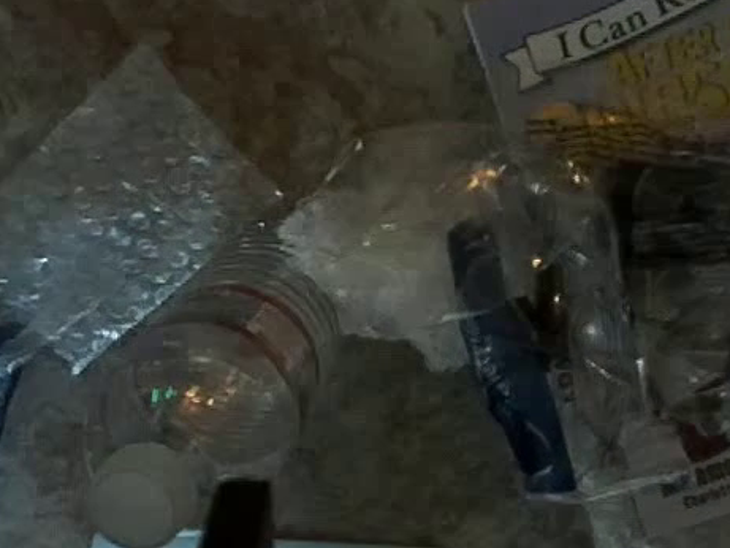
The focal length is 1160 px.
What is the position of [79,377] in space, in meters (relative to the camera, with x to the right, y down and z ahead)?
(-0.130, 0.048, 0.528)

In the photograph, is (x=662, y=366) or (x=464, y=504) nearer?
(x=662, y=366)

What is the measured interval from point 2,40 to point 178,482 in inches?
9.87

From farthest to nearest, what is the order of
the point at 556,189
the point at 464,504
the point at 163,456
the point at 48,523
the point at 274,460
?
the point at 48,523 > the point at 464,504 > the point at 556,189 > the point at 274,460 > the point at 163,456

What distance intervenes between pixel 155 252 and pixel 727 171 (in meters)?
0.23

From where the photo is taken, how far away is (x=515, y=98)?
17.82 inches

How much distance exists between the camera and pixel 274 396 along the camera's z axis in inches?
14.03

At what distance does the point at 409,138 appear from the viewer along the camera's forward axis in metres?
0.46

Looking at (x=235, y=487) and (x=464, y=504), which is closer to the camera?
(x=235, y=487)

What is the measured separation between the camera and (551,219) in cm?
39.7

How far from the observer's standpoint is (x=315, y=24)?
0.46m

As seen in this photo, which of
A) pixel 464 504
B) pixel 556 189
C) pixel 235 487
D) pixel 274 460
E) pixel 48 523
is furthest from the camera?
pixel 48 523

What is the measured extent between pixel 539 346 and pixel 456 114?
0.335 ft

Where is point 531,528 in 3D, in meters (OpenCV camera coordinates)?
(0.075, 0.115, 0.516)

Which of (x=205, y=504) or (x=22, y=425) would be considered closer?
(x=205, y=504)

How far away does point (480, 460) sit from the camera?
0.51m

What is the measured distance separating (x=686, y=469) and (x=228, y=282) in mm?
212

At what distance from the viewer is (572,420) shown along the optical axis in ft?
1.41

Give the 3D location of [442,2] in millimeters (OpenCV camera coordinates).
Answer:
(30, -103, 455)

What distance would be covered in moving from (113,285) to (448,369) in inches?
6.06

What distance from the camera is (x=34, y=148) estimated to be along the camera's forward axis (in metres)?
0.50

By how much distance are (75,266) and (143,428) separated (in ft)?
0.60

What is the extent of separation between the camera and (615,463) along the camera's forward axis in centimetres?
45.8
